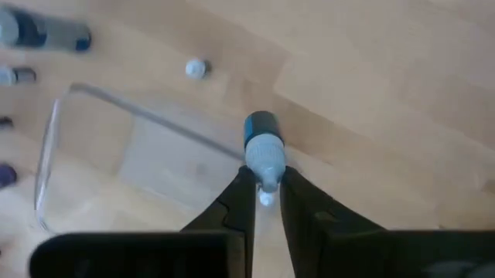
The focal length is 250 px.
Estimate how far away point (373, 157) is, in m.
0.28
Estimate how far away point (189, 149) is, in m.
0.31
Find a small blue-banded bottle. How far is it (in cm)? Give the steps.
Pixel: (32, 30)
Opposite edges: (43, 49), (46, 15)
Size in pixels = sqrt((46 - 43)^2 + (49 - 15)^2) = 34 px
Real size: about 3.0 cm
Depth = focal length * real size / size in pixels = 250 * 3.0 / 34 = 22.1 cm
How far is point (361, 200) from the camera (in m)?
0.30
